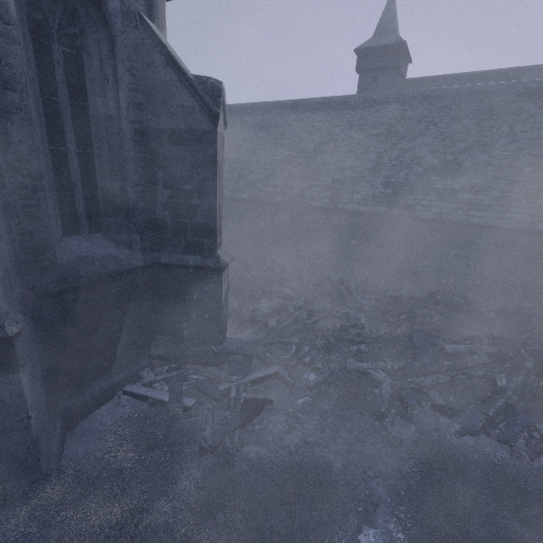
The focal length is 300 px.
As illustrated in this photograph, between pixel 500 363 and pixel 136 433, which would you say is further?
pixel 500 363

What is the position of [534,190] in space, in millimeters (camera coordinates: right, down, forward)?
(9727, -2966, 11120)

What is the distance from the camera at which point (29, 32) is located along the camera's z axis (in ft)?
13.1

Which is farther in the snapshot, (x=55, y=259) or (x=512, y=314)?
(x=512, y=314)

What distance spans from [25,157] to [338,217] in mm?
11995

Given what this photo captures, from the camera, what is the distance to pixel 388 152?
14797mm

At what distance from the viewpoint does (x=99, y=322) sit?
498 centimetres

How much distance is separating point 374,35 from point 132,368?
33743mm

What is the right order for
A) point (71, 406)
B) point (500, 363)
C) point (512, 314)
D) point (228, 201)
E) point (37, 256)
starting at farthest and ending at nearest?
1. point (228, 201)
2. point (512, 314)
3. point (500, 363)
4. point (71, 406)
5. point (37, 256)

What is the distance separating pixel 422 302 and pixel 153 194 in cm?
784

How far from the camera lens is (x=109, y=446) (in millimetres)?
4173

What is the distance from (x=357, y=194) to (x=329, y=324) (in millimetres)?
8180

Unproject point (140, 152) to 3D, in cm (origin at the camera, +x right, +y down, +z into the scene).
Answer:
(-222, -202, 526)

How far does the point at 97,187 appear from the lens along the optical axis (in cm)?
507

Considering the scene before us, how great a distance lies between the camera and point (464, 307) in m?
9.29

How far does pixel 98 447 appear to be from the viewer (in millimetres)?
4117

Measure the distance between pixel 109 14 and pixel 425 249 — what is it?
12058 mm

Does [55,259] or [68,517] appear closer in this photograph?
[68,517]

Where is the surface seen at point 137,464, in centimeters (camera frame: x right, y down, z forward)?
(-172, 250, 387)

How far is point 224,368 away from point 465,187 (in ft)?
39.0

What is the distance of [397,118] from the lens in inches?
636

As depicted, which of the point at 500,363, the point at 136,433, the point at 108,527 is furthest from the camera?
the point at 500,363

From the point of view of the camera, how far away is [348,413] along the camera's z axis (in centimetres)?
525
